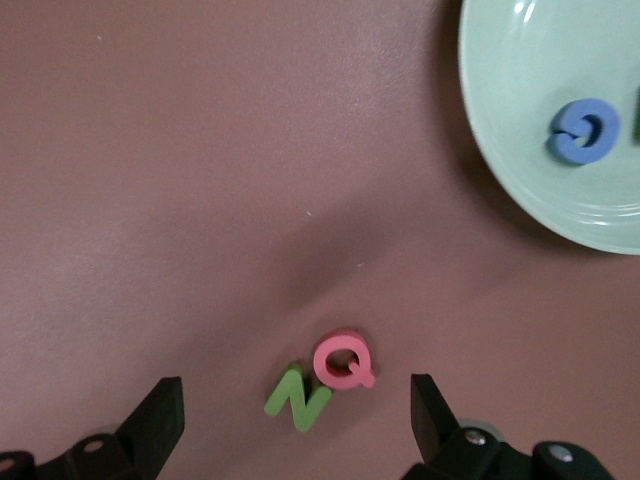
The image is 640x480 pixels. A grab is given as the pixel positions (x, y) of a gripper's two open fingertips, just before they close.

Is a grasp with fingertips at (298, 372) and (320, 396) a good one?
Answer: No

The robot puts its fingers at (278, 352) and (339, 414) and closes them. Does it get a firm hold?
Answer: Yes

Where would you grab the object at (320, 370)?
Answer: [[289, 342], [344, 410]]

